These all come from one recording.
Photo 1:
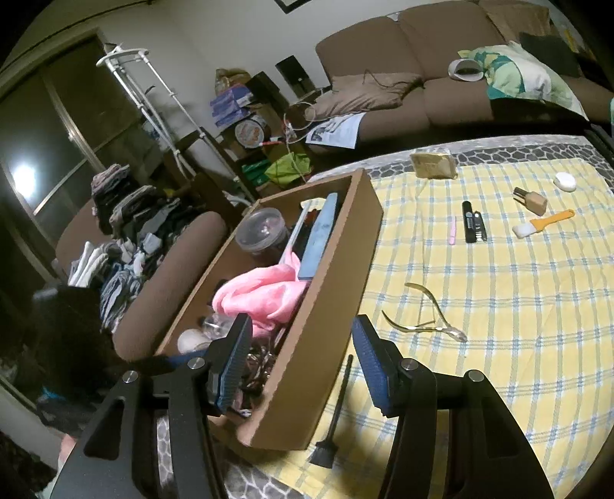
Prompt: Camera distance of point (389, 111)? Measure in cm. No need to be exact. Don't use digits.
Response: eighty centimetres

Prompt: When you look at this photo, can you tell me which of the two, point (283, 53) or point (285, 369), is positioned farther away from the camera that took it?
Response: point (283, 53)

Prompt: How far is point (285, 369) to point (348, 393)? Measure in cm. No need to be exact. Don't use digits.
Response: nine centimetres

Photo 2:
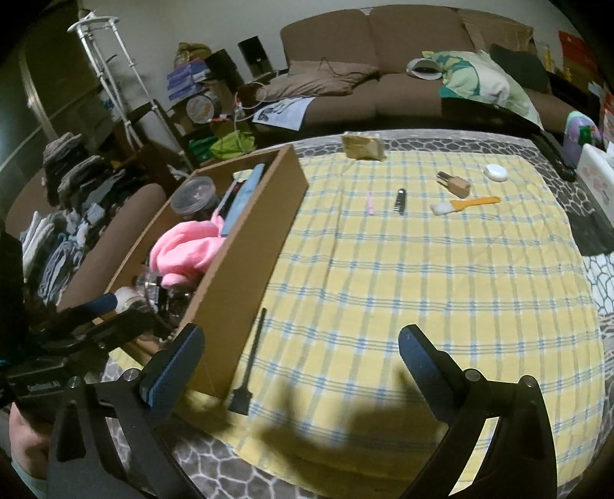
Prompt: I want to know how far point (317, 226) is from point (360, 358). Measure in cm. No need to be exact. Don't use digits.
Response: nineteen centimetres

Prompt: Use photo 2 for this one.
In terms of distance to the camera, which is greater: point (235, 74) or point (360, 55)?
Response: point (235, 74)

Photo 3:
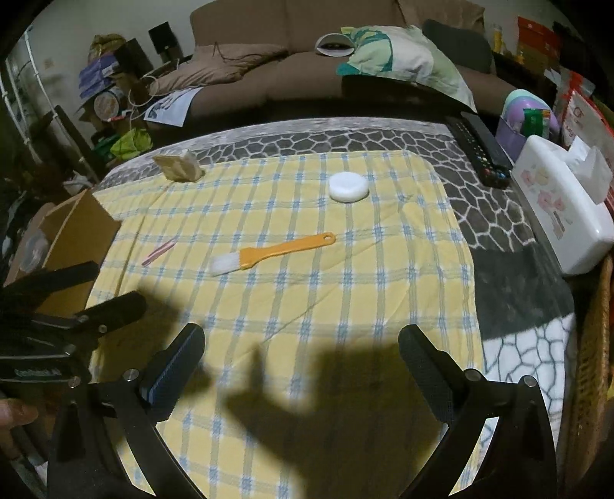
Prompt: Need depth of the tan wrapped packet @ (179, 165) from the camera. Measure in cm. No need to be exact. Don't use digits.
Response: twenty-nine centimetres

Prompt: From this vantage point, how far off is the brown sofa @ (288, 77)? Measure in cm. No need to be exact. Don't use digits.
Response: sixty-seven centimetres

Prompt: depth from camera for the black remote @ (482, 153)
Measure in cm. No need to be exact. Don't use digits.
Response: twenty-five centimetres

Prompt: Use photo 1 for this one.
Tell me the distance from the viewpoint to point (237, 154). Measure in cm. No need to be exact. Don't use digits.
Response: one hundred seventy-three centimetres

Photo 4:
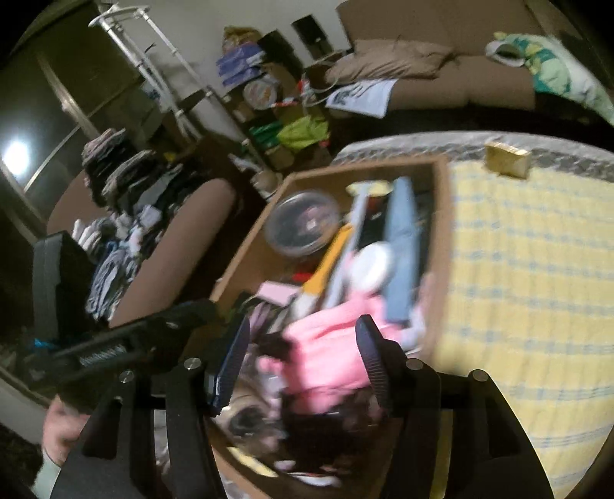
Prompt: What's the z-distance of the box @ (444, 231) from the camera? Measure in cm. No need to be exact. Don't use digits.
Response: sixteen centimetres

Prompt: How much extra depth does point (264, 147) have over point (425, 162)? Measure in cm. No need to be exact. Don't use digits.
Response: one hundred twenty-five centimetres

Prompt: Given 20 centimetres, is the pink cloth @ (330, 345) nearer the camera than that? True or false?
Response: true

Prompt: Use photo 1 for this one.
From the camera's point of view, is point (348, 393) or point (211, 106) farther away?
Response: point (211, 106)

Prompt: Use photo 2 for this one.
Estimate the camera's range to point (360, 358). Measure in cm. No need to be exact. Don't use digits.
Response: twenty centimetres

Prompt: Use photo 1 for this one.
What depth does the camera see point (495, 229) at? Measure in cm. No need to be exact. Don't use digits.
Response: twenty-three centimetres

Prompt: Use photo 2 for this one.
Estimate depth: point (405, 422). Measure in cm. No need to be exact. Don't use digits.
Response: fifteen centimetres

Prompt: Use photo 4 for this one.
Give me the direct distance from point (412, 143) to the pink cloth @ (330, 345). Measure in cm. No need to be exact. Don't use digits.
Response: forty-three centimetres

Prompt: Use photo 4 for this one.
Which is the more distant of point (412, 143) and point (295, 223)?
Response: point (412, 143)

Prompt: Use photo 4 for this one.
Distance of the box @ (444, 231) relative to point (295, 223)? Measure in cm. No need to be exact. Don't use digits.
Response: sixteen centimetres

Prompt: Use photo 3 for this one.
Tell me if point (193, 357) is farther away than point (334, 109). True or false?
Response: false

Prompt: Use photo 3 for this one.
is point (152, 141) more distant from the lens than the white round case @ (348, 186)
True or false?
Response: true

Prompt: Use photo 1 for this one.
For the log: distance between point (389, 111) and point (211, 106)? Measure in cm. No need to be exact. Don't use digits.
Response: one hundred forty-seven centimetres

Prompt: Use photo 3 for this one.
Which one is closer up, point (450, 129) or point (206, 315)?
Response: point (206, 315)

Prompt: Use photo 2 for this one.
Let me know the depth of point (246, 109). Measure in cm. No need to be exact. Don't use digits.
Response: one hundred four centimetres

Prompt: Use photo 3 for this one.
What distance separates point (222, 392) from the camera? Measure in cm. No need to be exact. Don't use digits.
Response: sixteen centimetres

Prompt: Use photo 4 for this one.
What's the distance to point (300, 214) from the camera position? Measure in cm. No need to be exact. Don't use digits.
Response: twenty-seven centimetres

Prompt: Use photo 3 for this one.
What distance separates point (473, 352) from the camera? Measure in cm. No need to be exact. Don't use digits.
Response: fourteen centimetres

